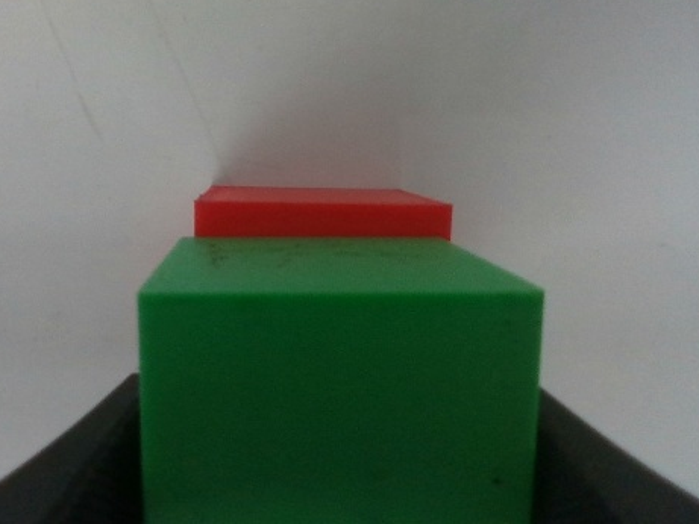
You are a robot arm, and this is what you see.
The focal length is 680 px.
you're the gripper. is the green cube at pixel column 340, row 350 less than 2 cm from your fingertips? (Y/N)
N
